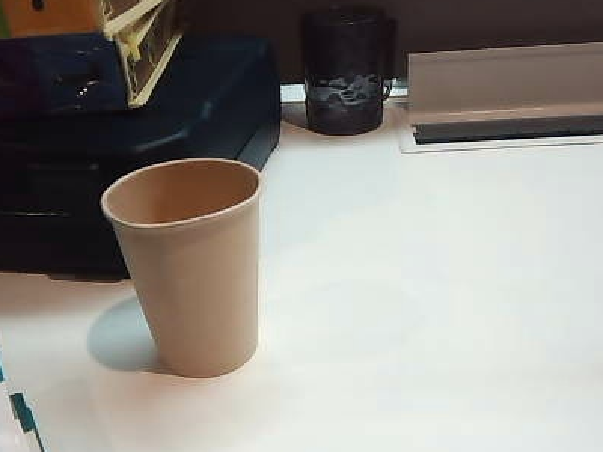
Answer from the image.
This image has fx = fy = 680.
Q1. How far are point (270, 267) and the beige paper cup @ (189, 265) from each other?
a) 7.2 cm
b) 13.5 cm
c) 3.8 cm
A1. b) 13.5 cm

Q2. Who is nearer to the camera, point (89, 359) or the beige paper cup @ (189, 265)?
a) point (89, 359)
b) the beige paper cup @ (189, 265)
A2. b) the beige paper cup @ (189, 265)

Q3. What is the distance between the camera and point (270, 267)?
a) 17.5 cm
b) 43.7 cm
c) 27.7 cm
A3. b) 43.7 cm

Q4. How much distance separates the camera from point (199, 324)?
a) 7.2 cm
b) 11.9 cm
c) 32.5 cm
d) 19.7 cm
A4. c) 32.5 cm

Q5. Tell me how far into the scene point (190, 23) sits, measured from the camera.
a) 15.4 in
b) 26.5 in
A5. b) 26.5 in

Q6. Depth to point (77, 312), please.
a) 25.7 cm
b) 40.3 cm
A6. b) 40.3 cm

